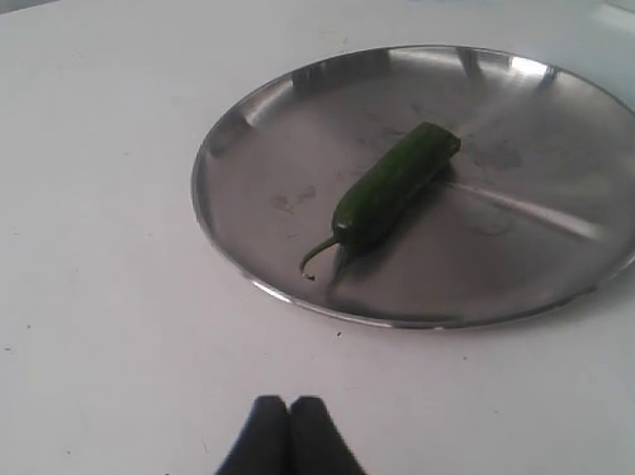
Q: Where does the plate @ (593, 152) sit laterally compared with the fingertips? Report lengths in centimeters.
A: right by 17.9 cm
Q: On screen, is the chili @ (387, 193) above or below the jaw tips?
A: above
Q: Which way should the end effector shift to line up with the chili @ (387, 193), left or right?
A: right
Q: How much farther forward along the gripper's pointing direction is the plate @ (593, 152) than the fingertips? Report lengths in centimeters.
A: 26.6 cm
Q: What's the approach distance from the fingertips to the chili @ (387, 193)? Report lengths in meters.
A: 0.228 m
